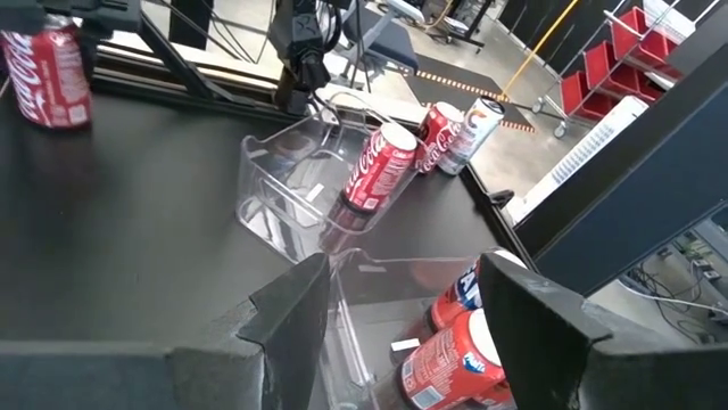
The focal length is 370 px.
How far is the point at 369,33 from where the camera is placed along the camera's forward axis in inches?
74.63

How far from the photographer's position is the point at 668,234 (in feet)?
4.53

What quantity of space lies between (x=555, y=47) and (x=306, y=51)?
4618mm

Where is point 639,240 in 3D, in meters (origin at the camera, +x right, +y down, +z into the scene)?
(1.039, 0.138, 1.408)

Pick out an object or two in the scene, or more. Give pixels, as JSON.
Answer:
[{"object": "clear bins", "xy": [279, 181]}]

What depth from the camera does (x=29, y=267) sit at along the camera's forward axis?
32.4cm

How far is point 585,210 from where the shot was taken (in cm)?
132.5

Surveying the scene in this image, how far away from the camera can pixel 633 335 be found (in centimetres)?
6.1

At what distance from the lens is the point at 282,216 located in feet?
1.32

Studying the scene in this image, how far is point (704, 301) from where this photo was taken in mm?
2441

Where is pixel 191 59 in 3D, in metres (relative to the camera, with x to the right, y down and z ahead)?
(-0.296, -0.241, 0.607)

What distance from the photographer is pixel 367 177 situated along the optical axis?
511 millimetres

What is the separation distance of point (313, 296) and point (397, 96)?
9.591ft

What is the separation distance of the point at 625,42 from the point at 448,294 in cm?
378.1

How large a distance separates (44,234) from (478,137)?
614 millimetres

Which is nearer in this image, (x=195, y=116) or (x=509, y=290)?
(x=509, y=290)

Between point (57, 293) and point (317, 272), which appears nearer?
point (317, 272)

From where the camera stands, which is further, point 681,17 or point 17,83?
point 681,17
